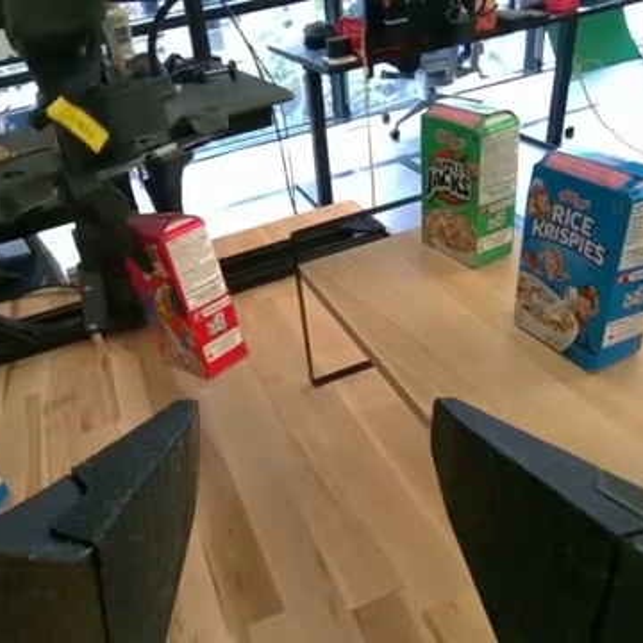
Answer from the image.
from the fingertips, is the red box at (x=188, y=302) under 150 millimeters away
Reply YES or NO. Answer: NO
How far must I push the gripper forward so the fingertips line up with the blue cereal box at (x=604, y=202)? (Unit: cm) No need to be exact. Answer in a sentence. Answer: The approach depth from the fingertips to the blue cereal box at (x=604, y=202) is about 23 centimeters.
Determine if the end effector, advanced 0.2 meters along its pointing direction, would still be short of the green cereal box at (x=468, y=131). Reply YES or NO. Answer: YES
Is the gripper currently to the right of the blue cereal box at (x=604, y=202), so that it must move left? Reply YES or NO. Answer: NO
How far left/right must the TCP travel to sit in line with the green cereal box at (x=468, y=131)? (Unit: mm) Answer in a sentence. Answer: Relative to the jaws, the side-to-side position of the green cereal box at (x=468, y=131) is 140 millimeters to the right.
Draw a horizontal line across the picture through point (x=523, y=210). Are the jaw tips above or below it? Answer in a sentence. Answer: In the picture, the jaw tips are below point (x=523, y=210).
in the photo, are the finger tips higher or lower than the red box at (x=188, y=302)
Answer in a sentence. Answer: In the photo, the finger tips appear lower than the red box at (x=188, y=302).
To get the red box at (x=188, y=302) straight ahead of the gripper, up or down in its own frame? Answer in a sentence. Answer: For pointing at the red box at (x=188, y=302), the required vertical shift in the gripper's frame is down.
